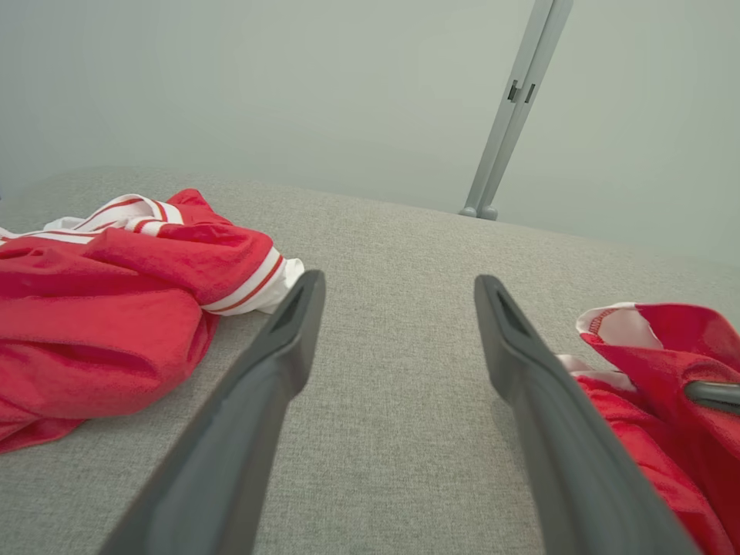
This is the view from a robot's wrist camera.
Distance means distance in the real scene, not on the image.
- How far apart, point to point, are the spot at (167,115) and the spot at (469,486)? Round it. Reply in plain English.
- 74 centimeters
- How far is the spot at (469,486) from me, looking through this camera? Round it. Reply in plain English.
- Roughly 20 centimeters from the viewpoint.
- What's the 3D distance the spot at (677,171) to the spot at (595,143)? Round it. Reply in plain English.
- 21 centimeters
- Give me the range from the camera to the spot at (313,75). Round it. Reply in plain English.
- Somewhere near 63 centimeters.
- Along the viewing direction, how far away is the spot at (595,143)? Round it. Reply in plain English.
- Close to 71 centimeters.
